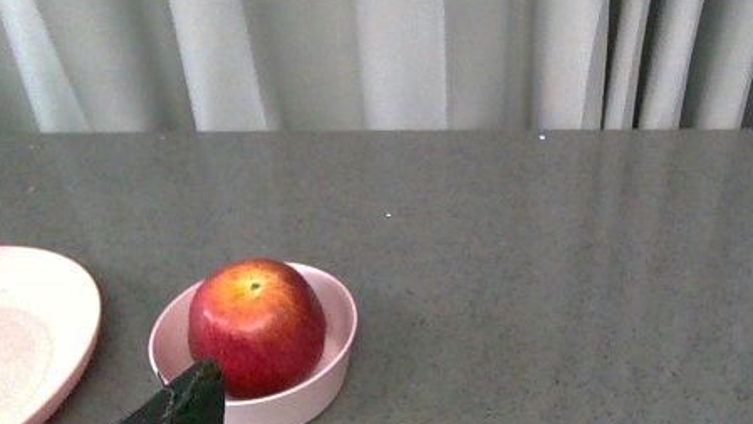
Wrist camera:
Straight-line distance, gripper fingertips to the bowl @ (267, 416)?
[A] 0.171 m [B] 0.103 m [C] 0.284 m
[C]
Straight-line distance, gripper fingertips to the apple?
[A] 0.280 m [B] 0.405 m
[A]
